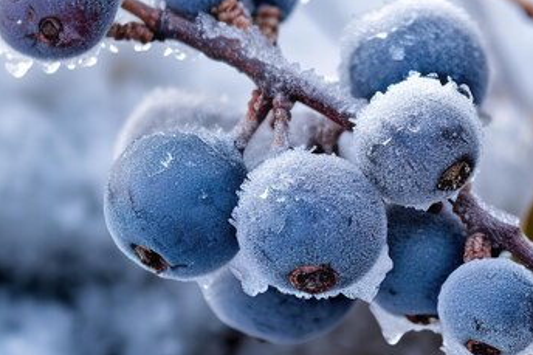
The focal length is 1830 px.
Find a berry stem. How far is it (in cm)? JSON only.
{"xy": [248, 58], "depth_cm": 14.8}
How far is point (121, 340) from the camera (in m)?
0.20
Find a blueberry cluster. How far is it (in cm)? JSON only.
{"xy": [292, 174], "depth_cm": 13.9}
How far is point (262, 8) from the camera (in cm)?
15.9
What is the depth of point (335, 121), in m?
0.15
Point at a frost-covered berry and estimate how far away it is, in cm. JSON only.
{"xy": [309, 225], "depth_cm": 13.8}
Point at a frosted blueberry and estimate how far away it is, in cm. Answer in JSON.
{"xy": [273, 310], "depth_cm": 15.4}
